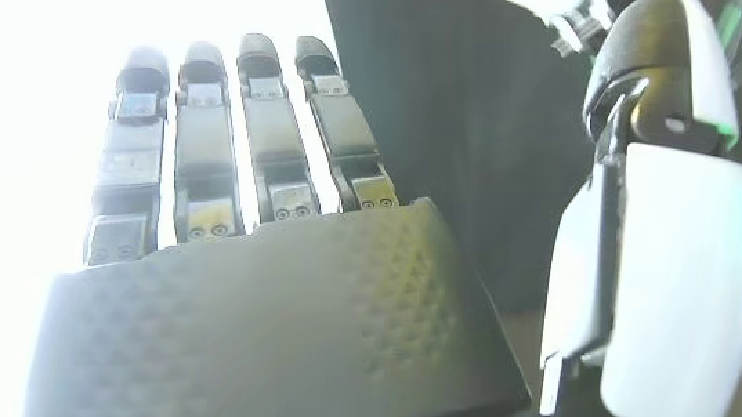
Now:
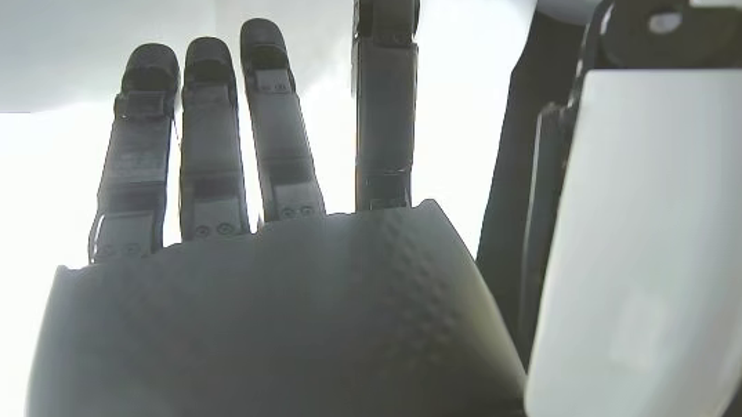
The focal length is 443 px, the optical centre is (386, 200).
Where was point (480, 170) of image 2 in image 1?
out of view
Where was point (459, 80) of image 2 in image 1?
out of view
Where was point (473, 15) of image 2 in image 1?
out of view
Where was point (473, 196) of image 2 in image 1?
out of view
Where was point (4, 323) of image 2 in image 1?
out of view
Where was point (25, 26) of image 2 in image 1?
out of view
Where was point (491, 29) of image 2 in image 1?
out of view
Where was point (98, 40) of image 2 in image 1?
out of view
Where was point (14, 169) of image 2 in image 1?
out of view
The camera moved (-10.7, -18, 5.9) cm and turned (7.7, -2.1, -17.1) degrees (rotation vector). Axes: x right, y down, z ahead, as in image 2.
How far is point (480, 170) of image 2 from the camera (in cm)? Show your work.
Same point in image 1: out of view, so can't triangulate
Depth by eye ≈ 48.0 cm
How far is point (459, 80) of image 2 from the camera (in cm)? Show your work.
Same point in image 1: out of view, so can't triangulate
Depth by eye ≈ 41.2 cm
